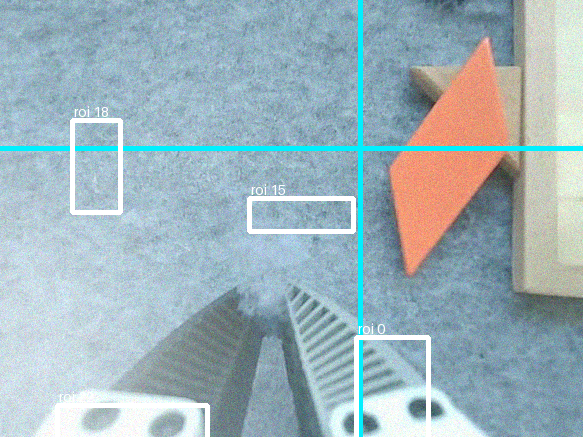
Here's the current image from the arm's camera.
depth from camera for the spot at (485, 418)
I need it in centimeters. 12.0 cm
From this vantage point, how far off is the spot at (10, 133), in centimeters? 14.3 cm
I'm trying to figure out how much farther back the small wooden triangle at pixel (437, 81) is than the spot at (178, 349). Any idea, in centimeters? 3.5 cm
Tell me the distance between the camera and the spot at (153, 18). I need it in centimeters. 14.5 cm
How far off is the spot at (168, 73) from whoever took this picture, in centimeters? 14.2 cm
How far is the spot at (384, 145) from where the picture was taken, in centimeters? 13.2 cm
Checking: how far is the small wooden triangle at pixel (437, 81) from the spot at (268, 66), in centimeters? 5.5 cm
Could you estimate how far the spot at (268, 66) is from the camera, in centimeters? 13.9 cm
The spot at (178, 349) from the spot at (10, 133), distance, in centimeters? 10.7 cm
